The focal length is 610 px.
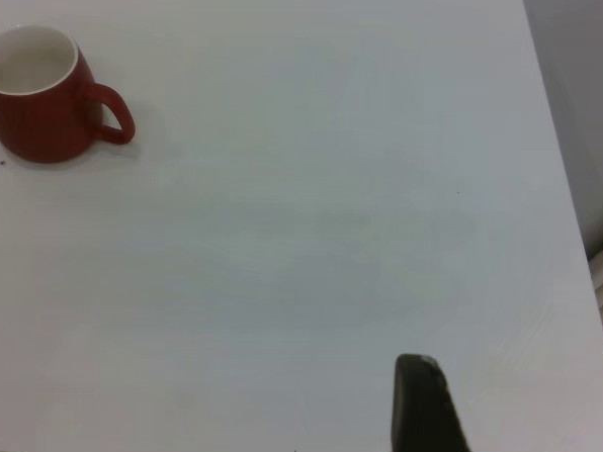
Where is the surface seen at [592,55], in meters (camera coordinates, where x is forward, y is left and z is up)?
(0.820, -0.379, 0.223)

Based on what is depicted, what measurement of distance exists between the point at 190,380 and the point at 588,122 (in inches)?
29.34

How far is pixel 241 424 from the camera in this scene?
1.460 feet

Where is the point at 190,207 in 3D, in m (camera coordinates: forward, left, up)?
(0.534, 0.096, 0.016)

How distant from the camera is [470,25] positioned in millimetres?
680

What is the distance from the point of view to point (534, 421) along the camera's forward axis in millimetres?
465

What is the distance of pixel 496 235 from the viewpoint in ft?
1.791

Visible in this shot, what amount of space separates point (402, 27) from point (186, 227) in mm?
331

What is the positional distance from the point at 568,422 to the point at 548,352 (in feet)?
0.178

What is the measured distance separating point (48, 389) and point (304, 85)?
0.362 meters

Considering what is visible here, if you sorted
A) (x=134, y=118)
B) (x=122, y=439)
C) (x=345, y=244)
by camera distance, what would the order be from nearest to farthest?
(x=122, y=439), (x=345, y=244), (x=134, y=118)

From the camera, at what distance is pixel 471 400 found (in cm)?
46.8

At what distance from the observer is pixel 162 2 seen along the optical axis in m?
0.658

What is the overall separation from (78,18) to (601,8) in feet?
1.991

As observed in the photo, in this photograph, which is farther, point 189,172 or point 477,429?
point 189,172

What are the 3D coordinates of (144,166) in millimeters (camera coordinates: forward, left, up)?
(551, 141, 54)

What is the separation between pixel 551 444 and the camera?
457mm

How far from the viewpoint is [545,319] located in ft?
1.668

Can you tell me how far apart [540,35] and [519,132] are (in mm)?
258

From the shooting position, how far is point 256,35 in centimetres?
64.5

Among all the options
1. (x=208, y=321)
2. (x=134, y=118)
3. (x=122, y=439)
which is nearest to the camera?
(x=122, y=439)

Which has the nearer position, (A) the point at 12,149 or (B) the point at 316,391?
(B) the point at 316,391

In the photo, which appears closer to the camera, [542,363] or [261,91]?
[542,363]
